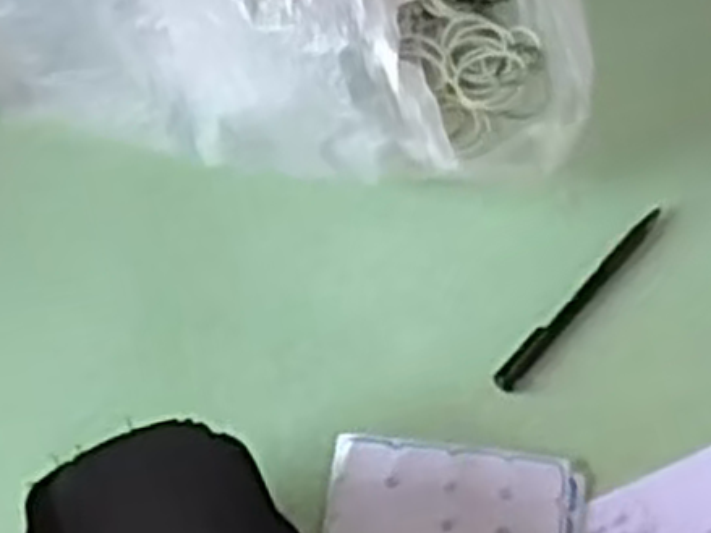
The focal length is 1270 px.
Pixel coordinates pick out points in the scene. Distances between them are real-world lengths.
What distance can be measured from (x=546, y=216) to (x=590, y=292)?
0.172ft

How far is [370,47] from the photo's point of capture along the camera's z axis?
0.575 m

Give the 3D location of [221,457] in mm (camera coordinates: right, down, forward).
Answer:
(-61, 87, 580)

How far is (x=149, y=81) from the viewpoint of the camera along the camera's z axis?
685mm

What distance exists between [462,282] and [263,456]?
15.3 centimetres

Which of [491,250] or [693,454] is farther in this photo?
[491,250]

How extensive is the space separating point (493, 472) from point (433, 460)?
1.21 inches

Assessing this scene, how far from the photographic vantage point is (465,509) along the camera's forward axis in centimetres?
63.5

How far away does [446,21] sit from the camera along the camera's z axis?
0.762 metres

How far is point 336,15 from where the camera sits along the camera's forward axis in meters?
0.575

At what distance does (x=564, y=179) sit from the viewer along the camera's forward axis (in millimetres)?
728

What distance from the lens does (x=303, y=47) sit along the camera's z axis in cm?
58.4

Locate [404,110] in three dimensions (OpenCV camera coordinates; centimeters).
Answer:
(2.2, -7.2, 58.4)

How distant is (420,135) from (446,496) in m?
0.183

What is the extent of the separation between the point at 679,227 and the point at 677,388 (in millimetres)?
94

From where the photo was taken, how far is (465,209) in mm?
730

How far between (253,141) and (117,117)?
0.094 m

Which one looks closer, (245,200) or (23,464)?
(23,464)

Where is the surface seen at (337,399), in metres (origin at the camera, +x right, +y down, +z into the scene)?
(-0.009, 0.070, 0.668)

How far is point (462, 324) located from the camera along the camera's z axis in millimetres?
695
